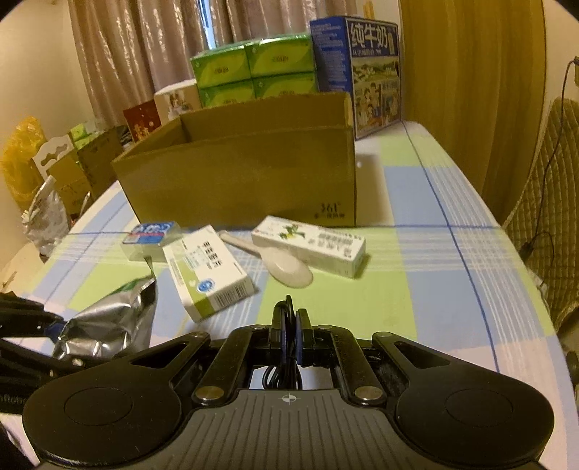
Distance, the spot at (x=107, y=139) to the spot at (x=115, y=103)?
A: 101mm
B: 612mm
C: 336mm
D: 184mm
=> B
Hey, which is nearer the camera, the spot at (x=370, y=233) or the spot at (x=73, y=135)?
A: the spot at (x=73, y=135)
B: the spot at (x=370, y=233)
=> B
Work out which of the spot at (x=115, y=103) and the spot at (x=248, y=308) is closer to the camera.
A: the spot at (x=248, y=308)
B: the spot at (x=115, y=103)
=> A
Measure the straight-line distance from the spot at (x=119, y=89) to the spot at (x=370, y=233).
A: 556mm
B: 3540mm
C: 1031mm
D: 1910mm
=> D
